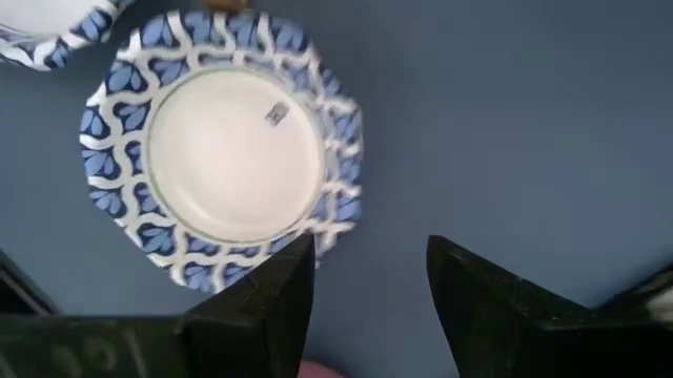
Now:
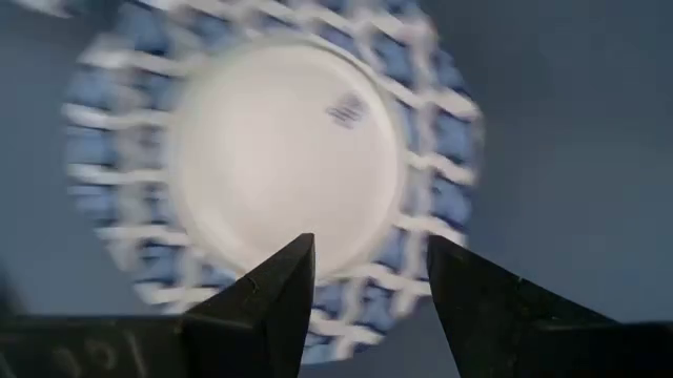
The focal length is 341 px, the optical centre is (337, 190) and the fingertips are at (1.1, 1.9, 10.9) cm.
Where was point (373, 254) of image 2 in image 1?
[311, 211]
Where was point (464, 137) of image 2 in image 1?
[351, 124]
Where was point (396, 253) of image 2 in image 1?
[322, 207]
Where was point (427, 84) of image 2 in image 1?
[322, 92]
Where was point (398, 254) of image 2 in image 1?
[323, 207]
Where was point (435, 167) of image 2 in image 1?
[339, 147]
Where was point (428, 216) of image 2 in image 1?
[338, 180]
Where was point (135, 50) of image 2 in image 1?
[121, 92]
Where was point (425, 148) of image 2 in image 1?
[330, 135]
